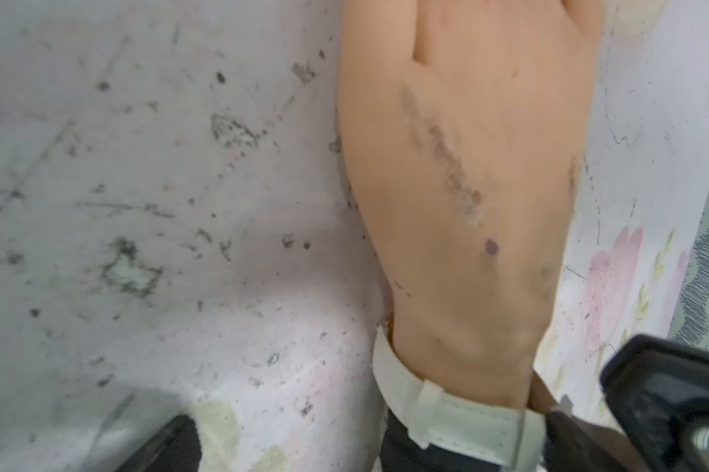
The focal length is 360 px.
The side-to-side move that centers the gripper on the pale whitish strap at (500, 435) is 1.4 inches to the right.
